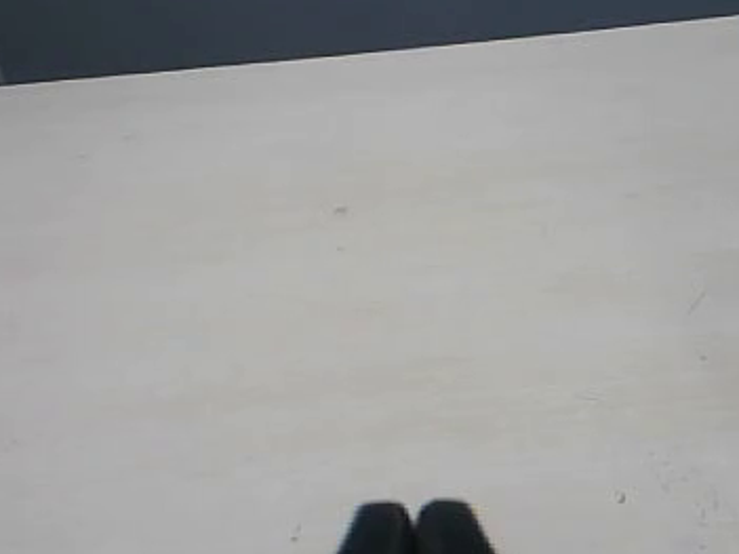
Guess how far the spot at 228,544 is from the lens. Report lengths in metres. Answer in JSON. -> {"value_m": 0.36}
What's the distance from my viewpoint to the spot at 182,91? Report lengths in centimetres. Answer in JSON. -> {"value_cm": 68}
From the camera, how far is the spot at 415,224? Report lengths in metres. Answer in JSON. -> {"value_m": 0.52}
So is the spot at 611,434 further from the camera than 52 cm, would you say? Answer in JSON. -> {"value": false}
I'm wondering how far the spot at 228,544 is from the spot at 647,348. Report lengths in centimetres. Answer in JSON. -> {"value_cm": 19}
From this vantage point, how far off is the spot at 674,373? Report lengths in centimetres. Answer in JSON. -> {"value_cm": 41}
